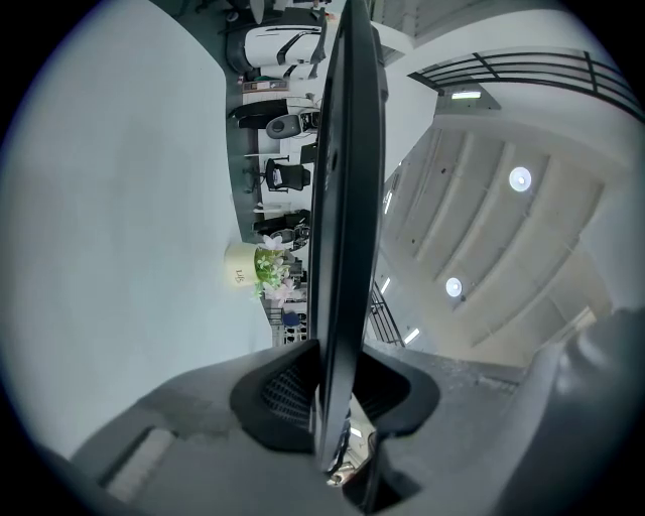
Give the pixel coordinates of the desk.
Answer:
(110, 202)

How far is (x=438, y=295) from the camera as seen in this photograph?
15.169 ft

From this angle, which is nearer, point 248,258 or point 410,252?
point 248,258

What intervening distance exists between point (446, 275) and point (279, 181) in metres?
5.700

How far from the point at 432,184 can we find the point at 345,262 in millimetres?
6601

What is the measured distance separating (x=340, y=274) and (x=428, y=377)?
0.080 m

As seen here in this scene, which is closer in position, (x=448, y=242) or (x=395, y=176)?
(x=448, y=242)

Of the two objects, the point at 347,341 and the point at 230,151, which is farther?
the point at 230,151

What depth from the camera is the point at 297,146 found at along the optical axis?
226.5 centimetres

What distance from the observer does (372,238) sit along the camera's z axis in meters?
0.066

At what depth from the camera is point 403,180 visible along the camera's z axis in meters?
5.891

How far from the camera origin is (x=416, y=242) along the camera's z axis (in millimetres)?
5642

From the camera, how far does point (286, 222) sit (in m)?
2.458

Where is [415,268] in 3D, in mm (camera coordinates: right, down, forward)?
(3645, 284, 5700)

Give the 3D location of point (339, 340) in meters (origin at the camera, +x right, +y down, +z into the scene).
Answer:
(0.006, 0.040, 0.071)

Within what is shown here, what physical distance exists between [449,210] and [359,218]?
607.8 cm

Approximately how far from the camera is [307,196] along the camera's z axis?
2971mm

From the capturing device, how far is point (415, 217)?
557.2cm

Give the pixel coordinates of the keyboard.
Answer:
[344, 180]
